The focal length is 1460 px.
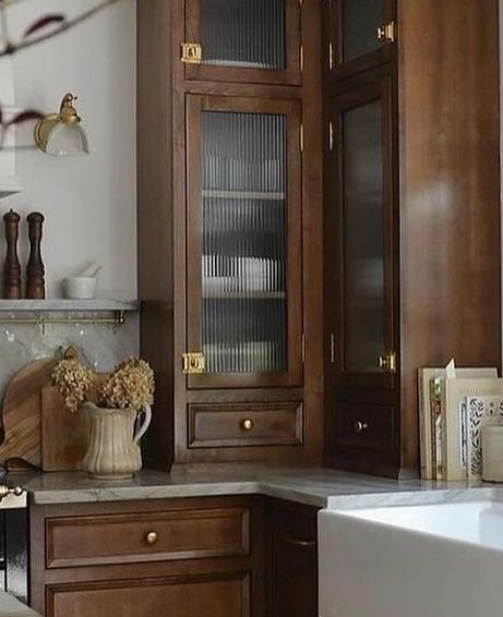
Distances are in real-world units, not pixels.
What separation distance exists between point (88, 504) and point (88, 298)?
867mm

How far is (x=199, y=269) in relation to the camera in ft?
14.8

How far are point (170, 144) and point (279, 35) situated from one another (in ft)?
1.67

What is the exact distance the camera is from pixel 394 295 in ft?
13.9

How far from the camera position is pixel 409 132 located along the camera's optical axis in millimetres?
4202

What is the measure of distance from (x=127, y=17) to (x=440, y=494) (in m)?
1.97

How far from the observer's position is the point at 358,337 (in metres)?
4.47

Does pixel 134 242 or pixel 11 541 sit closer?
pixel 11 541

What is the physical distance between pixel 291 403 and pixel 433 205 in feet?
2.66

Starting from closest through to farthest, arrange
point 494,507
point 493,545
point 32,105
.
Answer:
point 493,545 < point 494,507 < point 32,105

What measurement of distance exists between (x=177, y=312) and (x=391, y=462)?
804mm

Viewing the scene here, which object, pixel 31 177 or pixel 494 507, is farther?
pixel 31 177

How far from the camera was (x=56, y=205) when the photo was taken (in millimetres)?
4737

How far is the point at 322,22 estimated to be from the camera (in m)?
4.63

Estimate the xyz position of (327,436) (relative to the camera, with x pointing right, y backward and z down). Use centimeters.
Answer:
(24, -463, 41)

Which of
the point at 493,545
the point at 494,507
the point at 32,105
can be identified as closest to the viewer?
the point at 493,545

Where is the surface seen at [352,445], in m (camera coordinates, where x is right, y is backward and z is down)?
(0.31, -4.47, 0.42)

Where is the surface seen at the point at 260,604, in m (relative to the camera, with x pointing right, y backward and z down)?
(0.02, -4.22, 0.86)

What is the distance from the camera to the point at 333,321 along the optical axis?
181 inches

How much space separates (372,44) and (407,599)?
182cm

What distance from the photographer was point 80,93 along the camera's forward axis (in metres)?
4.78

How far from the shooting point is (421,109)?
422 cm

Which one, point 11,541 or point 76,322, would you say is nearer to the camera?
point 11,541
